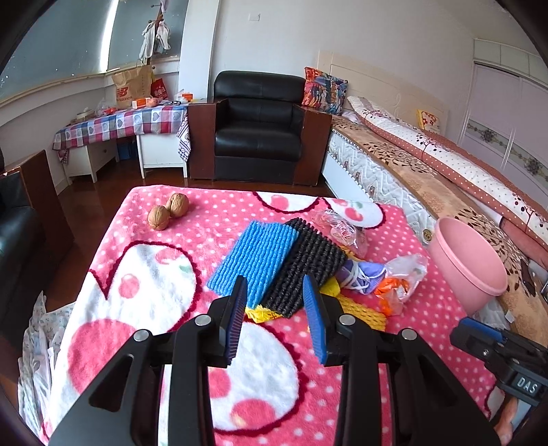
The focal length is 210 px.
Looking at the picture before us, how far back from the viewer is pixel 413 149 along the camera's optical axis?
843 mm

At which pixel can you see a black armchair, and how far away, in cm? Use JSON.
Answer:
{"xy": [257, 127], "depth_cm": 133.4}

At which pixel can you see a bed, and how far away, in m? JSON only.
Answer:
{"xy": [426, 168], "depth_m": 0.718}

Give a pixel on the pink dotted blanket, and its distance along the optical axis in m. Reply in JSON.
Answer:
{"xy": [144, 274], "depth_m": 0.203}

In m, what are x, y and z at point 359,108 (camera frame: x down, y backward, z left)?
(-0.884, -1.318, -0.632)

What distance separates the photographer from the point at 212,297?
0.20 metres

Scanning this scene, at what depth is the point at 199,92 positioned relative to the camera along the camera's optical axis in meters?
1.49

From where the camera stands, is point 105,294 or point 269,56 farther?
point 269,56

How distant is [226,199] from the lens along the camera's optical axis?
32.8cm

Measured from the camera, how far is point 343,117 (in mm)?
1485

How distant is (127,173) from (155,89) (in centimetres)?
81.1

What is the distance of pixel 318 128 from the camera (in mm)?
1222

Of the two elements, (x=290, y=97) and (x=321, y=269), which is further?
(x=290, y=97)

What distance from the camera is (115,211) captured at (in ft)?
3.40

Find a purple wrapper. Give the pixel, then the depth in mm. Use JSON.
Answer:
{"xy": [360, 274], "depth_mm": 222}

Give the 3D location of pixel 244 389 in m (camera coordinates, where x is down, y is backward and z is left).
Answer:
(0.133, -0.134, 0.025)

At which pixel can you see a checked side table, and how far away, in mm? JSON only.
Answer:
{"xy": [120, 127], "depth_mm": 1042}

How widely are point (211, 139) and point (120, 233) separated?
112.4cm

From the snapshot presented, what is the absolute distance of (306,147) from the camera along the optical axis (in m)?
1.29

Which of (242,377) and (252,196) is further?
(252,196)

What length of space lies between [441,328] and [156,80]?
227.5 centimetres

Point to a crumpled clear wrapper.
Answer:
(339, 230)

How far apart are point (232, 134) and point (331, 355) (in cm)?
133.8
